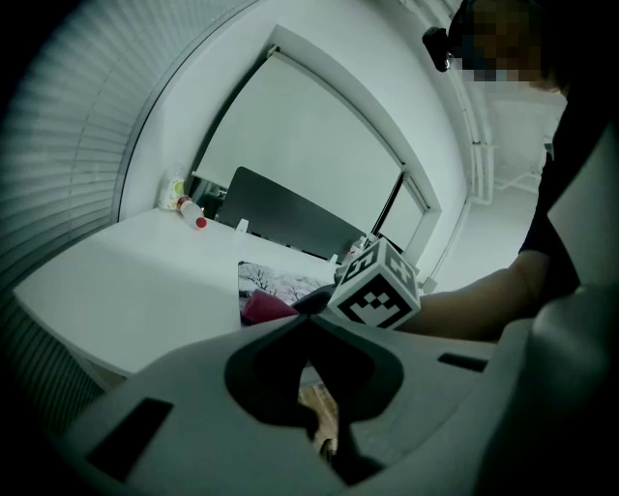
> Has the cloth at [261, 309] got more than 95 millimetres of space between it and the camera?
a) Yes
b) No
a)
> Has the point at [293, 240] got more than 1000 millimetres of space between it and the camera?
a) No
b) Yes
a)
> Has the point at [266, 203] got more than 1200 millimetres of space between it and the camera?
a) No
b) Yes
a)
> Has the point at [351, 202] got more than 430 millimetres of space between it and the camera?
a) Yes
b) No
a)
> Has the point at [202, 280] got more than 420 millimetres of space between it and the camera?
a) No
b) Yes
a)
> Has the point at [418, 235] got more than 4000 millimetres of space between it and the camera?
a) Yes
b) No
b)
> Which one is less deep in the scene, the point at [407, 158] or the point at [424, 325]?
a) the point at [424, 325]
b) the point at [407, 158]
a)
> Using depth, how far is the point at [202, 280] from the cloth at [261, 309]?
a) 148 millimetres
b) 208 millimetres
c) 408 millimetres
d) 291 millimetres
a)
